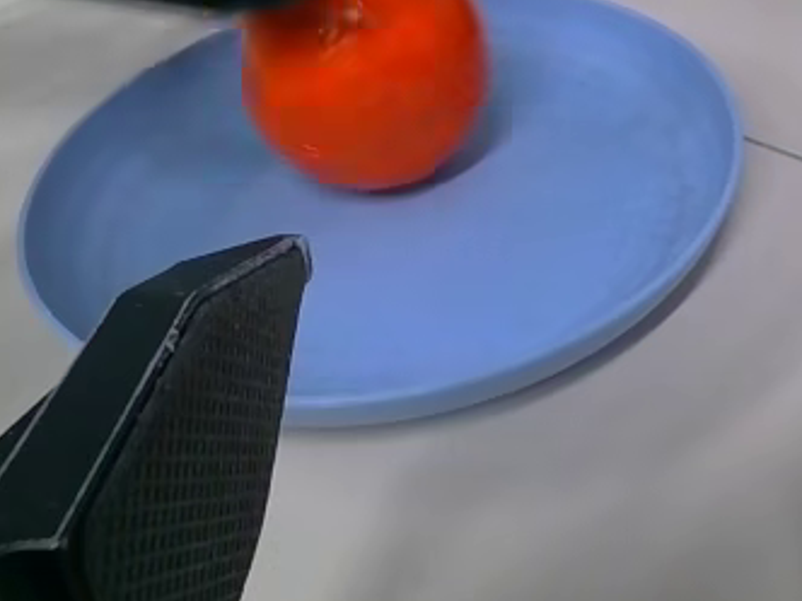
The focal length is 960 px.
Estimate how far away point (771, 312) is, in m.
0.24
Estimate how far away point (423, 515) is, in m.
0.20
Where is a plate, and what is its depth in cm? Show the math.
Position in the image: (573, 208)
Edges: (24, 278), (743, 150)
Size in the image = √((743 − 24)² + (278 − 150)²) = 730 px
Real size ≈ 18.8 cm
Depth = focal length × real size ÷ size in the image = 960 × 18.8 ÷ 730 = 24.7 cm
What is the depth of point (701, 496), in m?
0.20
